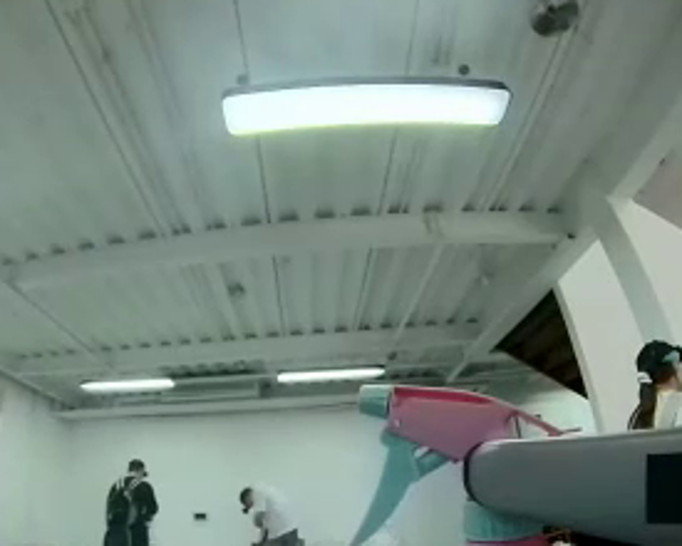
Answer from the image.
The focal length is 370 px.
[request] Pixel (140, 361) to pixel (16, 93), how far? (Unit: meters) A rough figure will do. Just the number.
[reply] 3.1
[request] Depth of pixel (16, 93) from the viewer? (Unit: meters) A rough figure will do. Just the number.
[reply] 1.3
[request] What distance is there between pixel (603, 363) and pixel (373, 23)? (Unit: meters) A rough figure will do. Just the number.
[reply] 2.7
